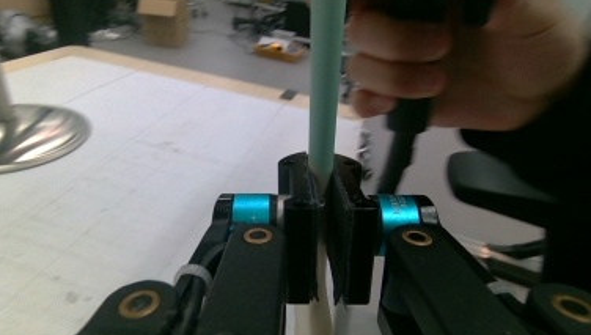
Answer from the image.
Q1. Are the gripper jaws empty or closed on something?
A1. The jaws are closed on a thin rod.

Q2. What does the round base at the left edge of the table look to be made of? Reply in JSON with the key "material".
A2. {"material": "metal"}

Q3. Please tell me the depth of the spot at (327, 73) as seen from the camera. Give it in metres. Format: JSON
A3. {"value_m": 0.08}

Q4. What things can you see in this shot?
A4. I can see a black gripper with blue fittings, a green rod, a hand, a white-topped table, a shiny round base and a cardboard box on the floor behind.

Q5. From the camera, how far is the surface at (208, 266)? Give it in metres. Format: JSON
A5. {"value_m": 0.07}

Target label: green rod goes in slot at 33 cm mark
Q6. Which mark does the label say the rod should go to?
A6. 33 cm

